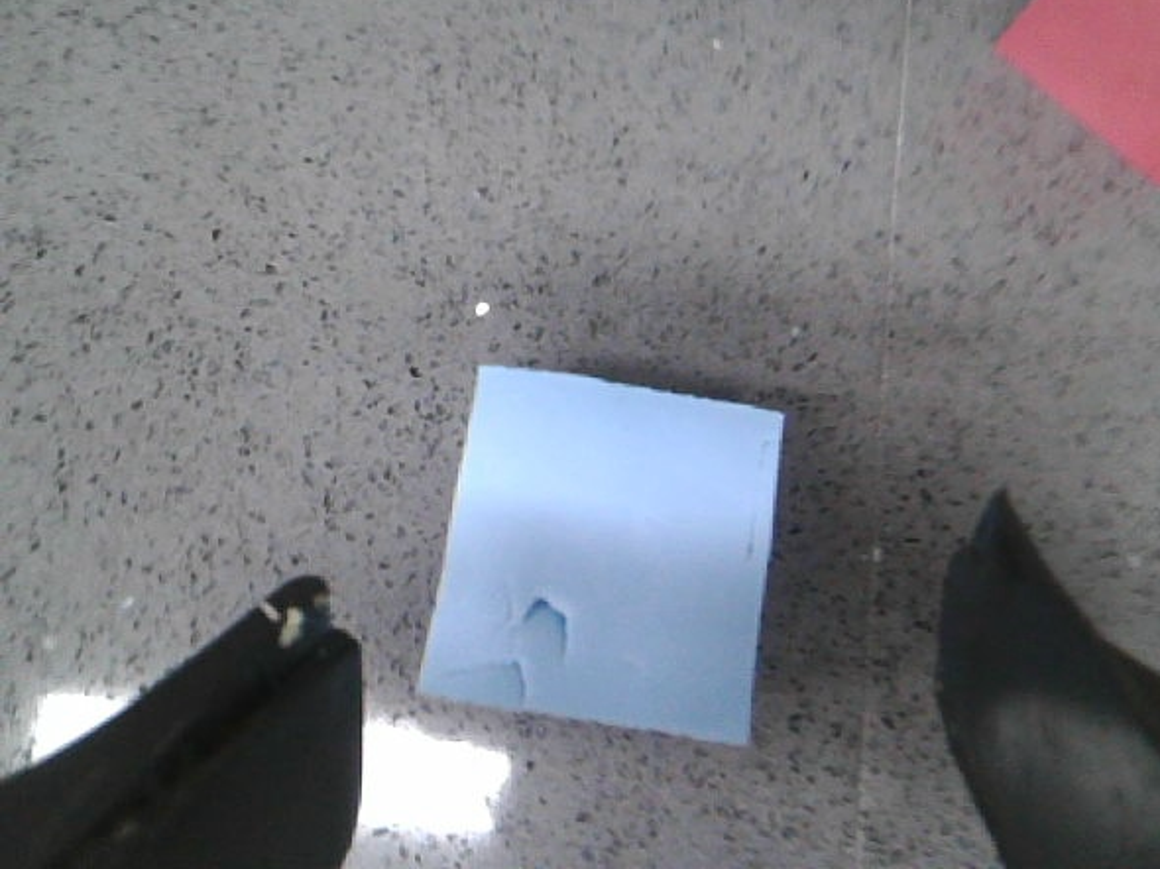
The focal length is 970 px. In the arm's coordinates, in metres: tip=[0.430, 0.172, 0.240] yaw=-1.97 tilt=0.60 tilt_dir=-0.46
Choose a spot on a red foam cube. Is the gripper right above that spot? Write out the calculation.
Red foam cube: at (1137, 34)
Where the gripper would land: (633, 629)
Gap right in the image ≈ 0.126 m
Gap up in the image ≈ 0.137 m
Image right, in the arm's axes = (cos(yaw), sin(yaw)) = (cos(-1.97), sin(-1.97)) = (-0.389, -0.921)
Image up, in the arm's axes = (-sin(yaw), cos(yaw)) = (0.921, -0.389)
Move = gap right * image right + gap up * image up = 0.126 * (-0.389, -0.921) + 0.137 * (0.921, -0.389) = (0.077, -0.169) m
Goal = tip + move = (0.430, 0.172) + (0.077, -0.169) = (0.507, 0.003) m
Length of the move = sqrt(0.077^2 + (-0.169)^2) = 0.186 m
Lined up (within 0.02 m)? 0.186 >= 0.02, so no
